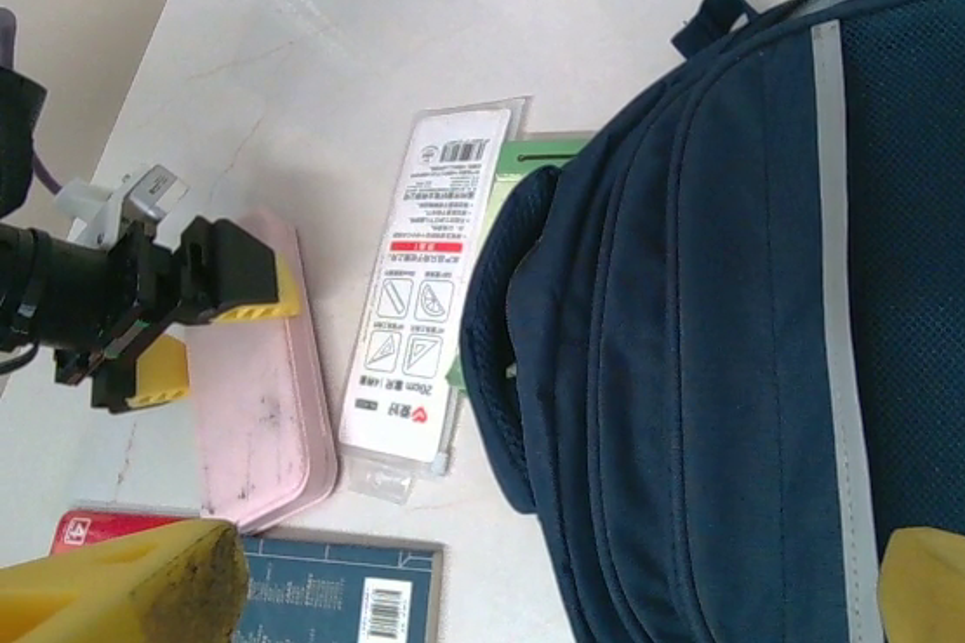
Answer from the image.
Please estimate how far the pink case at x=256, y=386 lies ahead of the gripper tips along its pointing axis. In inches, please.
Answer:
About 10.8 in.
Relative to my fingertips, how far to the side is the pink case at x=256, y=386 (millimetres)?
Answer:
Left 183 mm.
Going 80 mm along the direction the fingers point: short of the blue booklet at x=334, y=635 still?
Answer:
Yes.
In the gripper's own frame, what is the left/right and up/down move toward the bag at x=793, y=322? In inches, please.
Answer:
Right 3.0 in, down 1.3 in.
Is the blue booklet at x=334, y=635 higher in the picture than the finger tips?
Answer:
No.
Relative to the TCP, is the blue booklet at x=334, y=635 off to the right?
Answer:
No.
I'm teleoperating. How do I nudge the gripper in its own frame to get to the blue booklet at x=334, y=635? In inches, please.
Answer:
Left 4.7 in, down 9.5 in, forward 6.8 in.
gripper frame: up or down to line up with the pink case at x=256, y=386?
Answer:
Down.
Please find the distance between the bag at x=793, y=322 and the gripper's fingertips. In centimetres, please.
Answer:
About 15.6 cm.
